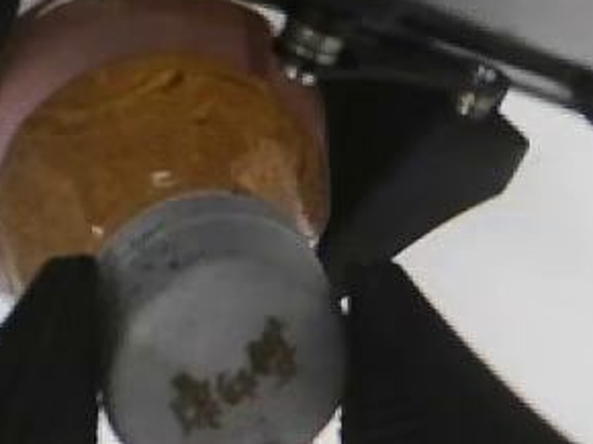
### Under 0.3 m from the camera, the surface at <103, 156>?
Yes.

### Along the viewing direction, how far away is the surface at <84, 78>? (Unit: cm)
13.6 cm.

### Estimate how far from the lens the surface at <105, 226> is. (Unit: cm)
13.0 cm.

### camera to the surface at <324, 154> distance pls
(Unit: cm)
15.6 cm.

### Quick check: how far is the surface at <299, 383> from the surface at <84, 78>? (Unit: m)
0.053 m.

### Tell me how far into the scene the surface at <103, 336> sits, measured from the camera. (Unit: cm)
11.0 cm.

